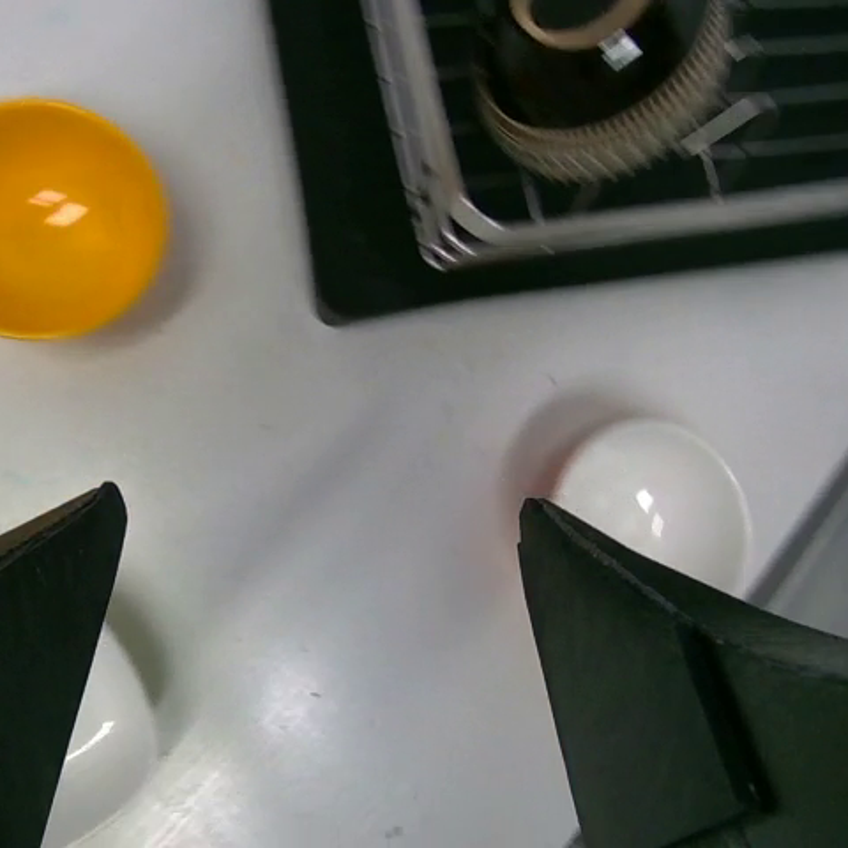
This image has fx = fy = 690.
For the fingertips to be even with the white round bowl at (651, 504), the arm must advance 0.147 meters.
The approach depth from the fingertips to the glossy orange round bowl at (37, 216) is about 0.210 meters.
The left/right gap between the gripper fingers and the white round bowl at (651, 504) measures 0.184 meters to the right.
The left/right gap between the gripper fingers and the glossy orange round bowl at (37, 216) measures 0.148 meters to the left.
